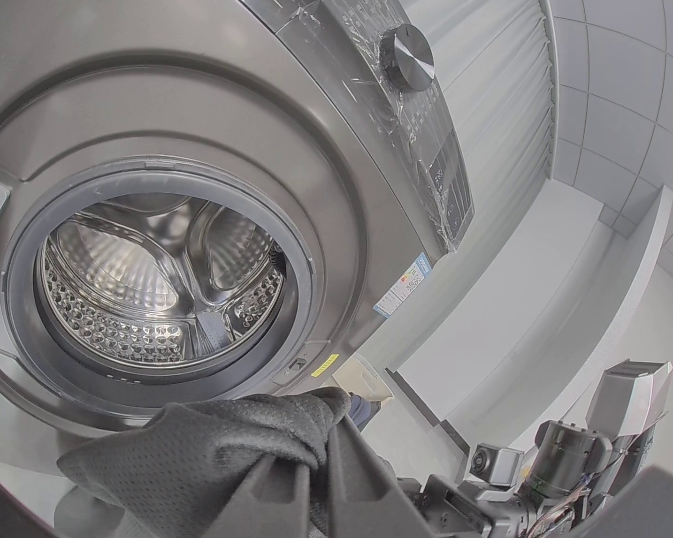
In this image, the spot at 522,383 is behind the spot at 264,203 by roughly 1.66 m.
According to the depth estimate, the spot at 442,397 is 2.08 m from the camera.
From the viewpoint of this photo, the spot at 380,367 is 2.14 m away.
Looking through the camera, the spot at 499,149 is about 1.31 m away.
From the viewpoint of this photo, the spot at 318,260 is 0.26 m away.
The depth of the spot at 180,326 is 0.49 m.
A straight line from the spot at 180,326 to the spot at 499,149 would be 1.85 m long.
